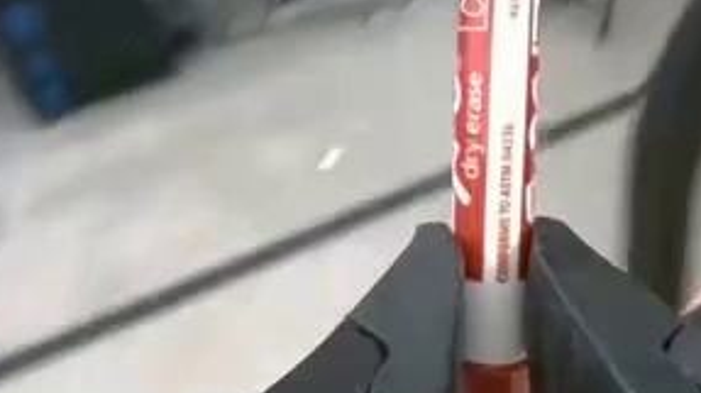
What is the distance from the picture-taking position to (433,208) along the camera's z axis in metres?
1.850

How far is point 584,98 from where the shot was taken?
83.56 inches

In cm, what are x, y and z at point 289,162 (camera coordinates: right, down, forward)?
(-15.6, -9.5, 212.5)

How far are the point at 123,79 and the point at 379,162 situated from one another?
102.3 centimetres

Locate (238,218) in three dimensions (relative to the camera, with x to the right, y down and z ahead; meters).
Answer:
(-0.266, 0.049, 1.959)

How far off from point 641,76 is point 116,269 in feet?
4.818

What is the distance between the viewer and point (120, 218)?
2.057 metres

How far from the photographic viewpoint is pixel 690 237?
0.686ft

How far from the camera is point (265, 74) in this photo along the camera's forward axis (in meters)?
2.576

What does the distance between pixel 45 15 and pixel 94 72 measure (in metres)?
0.228

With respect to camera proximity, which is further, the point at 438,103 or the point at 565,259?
the point at 438,103

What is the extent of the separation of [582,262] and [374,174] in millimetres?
1918

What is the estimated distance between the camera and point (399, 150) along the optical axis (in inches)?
82.03

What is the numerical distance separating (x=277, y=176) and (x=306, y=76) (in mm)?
540

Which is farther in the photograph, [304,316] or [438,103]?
[438,103]

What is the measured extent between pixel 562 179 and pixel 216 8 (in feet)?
5.184

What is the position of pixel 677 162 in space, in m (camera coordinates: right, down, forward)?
(0.082, -0.008, 0.191)

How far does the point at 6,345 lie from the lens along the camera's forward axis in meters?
1.748

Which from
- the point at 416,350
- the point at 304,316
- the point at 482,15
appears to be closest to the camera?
the point at 416,350

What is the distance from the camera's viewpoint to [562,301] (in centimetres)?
8.2

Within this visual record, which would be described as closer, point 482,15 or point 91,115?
point 482,15

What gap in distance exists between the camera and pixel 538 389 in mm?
95

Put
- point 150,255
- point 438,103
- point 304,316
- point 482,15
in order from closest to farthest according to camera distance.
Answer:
point 482,15 → point 304,316 → point 150,255 → point 438,103
